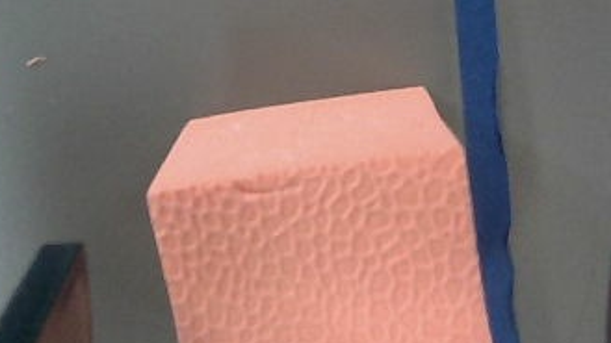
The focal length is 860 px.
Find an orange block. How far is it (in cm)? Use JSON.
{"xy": [316, 232], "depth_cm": 15.2}
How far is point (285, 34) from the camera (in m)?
0.212
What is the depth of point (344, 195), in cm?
15.1
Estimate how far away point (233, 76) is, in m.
0.213
